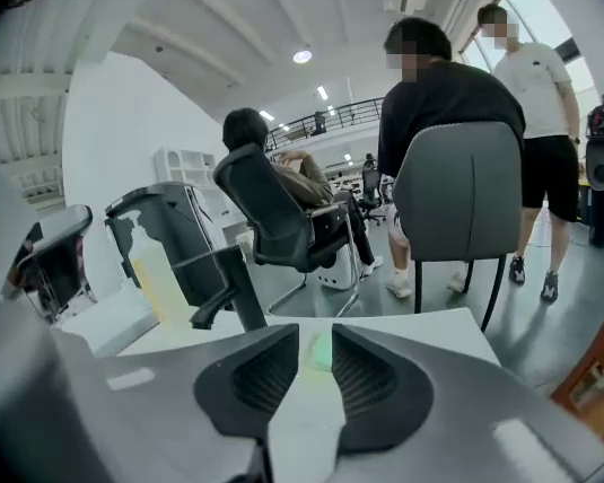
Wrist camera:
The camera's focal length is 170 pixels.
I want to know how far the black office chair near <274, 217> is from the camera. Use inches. 31.3in
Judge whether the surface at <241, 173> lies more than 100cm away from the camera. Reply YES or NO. NO
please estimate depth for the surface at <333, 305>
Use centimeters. 104.9cm
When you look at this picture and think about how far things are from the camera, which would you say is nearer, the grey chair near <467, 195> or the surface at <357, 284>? the grey chair near <467, 195>
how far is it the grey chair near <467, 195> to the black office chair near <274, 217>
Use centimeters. 72.9cm
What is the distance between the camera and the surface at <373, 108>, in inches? 169.8in
